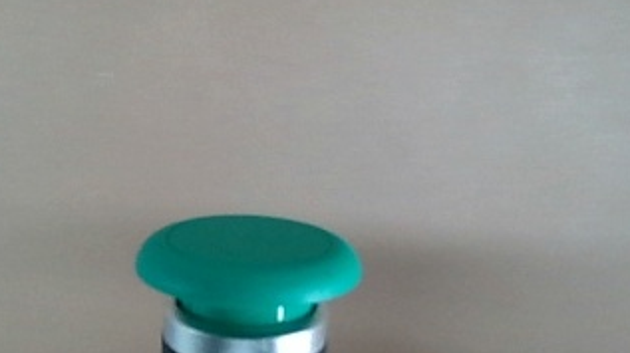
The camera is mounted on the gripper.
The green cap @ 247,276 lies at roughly 12.8 centimetres from the camera.
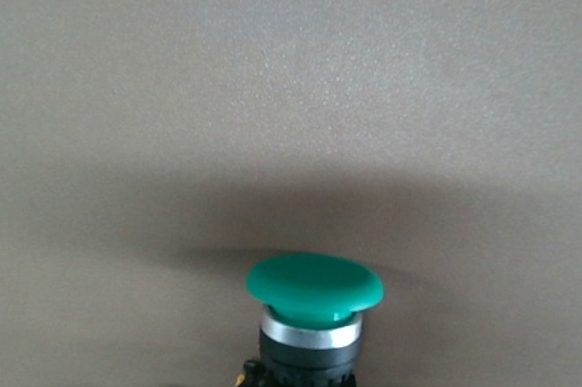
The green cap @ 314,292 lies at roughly 14.2 centimetres from the camera.
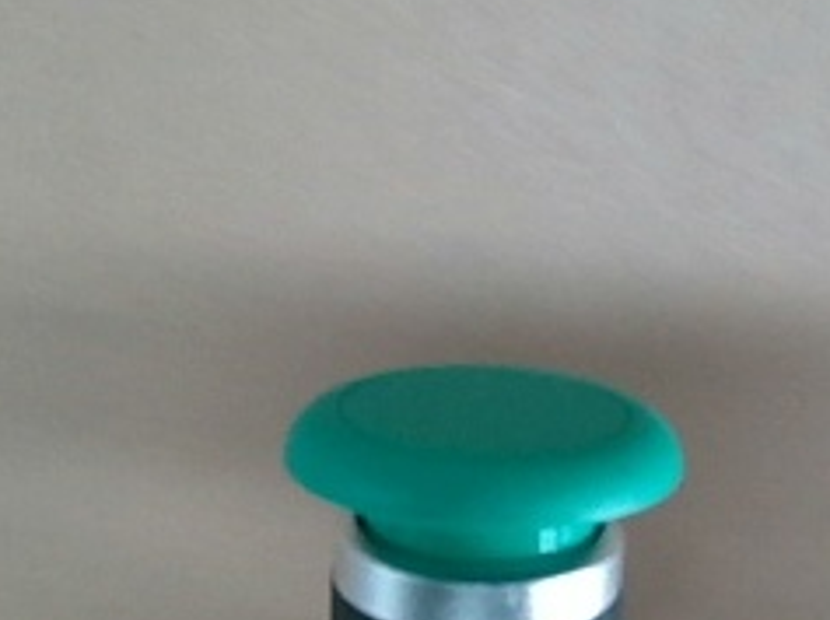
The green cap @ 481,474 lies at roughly 12.8 centimetres from the camera.
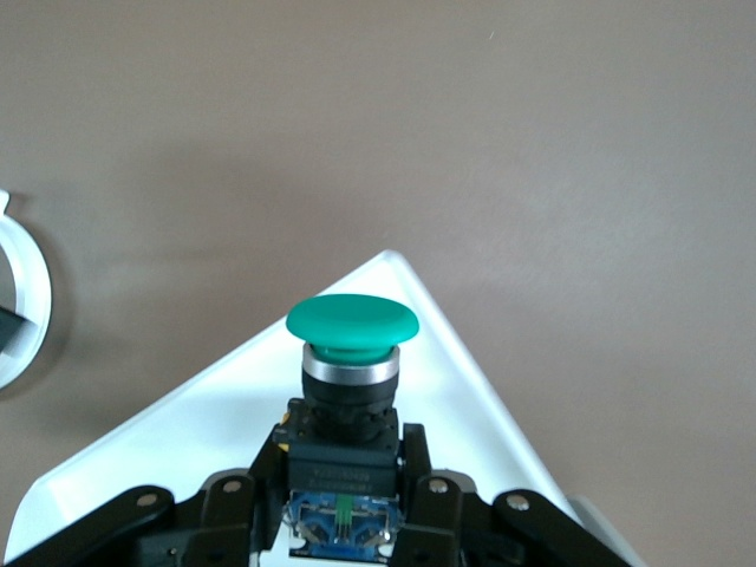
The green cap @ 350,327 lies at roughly 12.9 centimetres from the camera.
